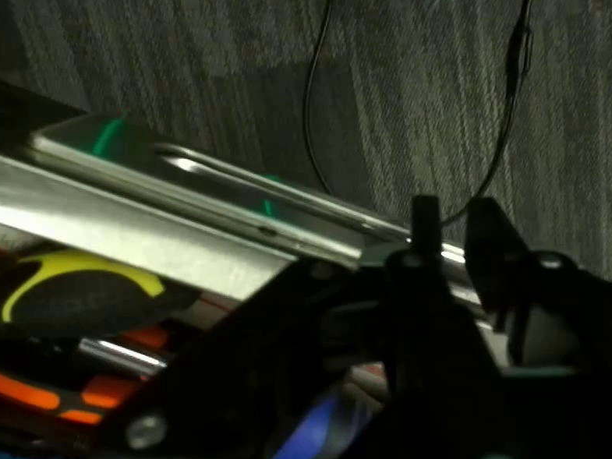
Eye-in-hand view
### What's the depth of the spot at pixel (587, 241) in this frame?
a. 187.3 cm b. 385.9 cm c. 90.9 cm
c

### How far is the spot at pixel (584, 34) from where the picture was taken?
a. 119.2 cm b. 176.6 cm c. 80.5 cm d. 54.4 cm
c

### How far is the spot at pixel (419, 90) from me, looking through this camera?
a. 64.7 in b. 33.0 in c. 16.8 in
b

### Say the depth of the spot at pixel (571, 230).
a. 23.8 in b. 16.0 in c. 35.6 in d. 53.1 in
c

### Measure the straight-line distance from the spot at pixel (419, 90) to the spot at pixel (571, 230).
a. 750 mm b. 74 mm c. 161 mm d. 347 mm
d

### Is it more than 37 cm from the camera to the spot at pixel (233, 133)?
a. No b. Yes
b

